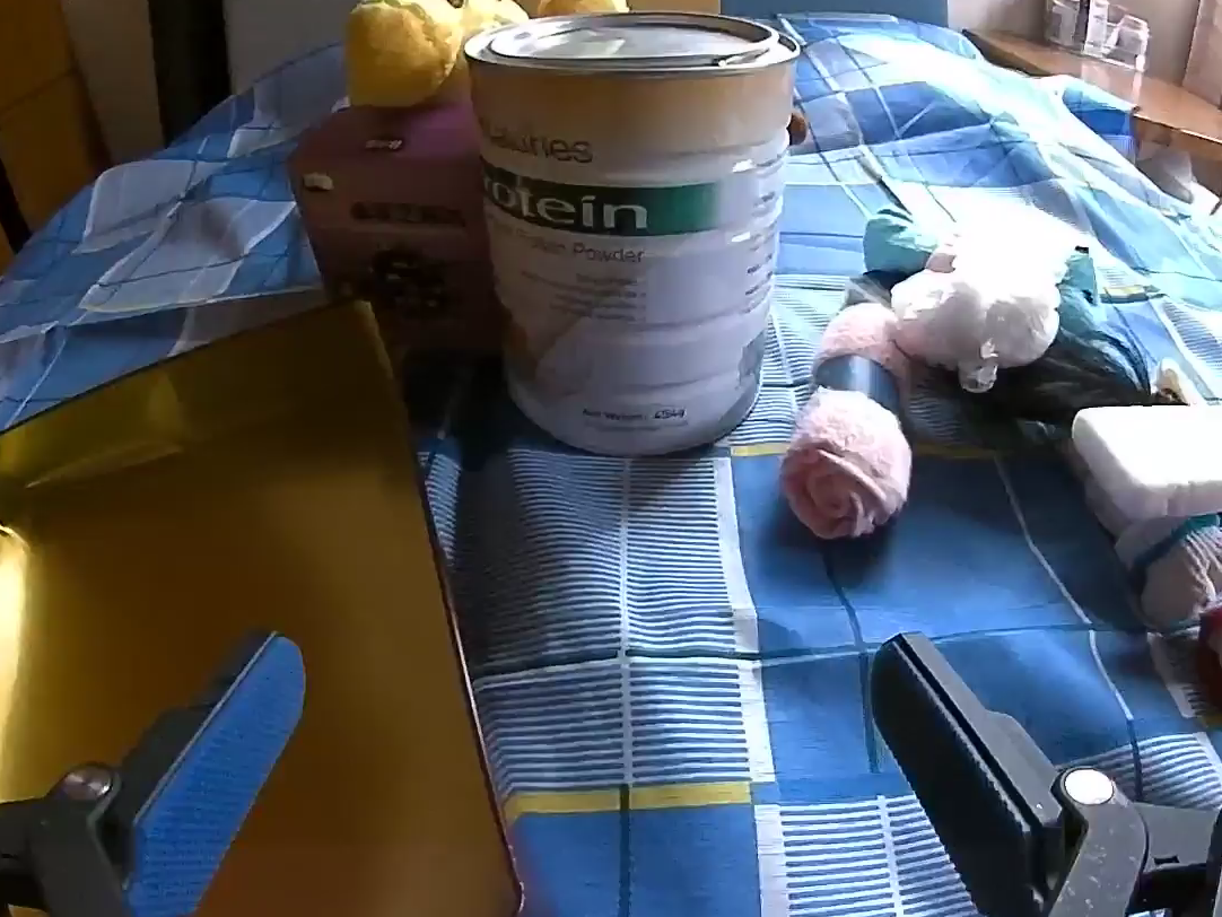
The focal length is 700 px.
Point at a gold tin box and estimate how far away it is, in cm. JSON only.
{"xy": [93, 558], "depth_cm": 26.4}
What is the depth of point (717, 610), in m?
0.228
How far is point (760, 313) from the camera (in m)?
0.273
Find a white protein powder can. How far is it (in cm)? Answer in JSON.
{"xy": [633, 140], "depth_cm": 20.1}
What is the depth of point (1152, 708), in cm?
17.3
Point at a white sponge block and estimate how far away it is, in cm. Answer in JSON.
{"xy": [1166, 461], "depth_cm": 19.1}
